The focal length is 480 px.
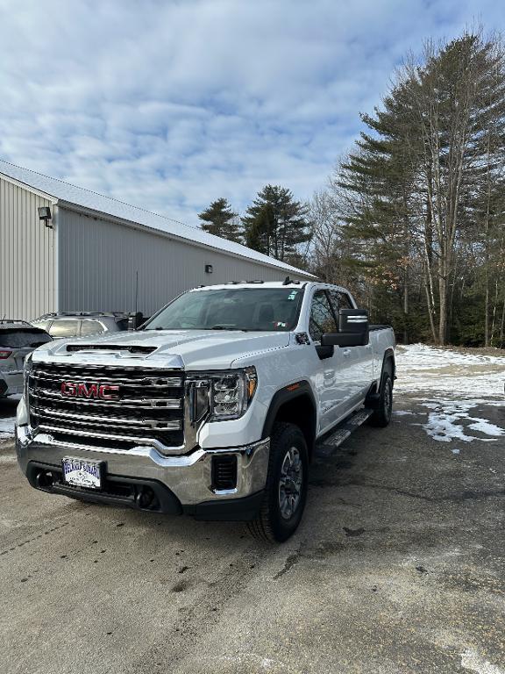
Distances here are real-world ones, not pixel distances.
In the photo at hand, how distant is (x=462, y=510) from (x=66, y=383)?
3.31 metres

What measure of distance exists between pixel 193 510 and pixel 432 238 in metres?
23.6

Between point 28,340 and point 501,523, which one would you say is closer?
point 501,523

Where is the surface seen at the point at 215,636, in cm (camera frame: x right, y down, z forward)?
(-19, 151, 243)

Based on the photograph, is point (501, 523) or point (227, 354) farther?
point (501, 523)

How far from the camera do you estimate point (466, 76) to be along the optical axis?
20.5 metres

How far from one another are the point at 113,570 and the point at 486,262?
21174mm

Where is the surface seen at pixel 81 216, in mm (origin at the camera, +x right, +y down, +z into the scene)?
(-5275, -3729, 14914)

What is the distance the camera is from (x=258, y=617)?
8.46 ft

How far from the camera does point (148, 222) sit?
62.3 feet

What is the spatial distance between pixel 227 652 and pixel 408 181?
81.7 feet

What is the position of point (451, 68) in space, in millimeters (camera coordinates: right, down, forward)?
(8713, -11700, 21062)

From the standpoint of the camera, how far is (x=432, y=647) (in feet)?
7.65

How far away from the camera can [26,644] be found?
94.0 inches

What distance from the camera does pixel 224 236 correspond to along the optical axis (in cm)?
5619

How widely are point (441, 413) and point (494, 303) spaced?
17157mm

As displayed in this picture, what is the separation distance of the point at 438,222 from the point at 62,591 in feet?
75.3

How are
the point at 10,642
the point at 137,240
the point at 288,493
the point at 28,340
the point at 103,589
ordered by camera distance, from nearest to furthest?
the point at 10,642 < the point at 103,589 < the point at 288,493 < the point at 28,340 < the point at 137,240

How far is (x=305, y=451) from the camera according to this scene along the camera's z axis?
367cm

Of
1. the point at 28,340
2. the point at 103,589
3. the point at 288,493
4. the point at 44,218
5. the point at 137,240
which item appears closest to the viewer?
the point at 103,589

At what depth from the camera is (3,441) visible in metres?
6.23

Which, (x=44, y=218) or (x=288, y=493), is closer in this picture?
(x=288, y=493)

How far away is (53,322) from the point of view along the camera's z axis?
34.9 feet
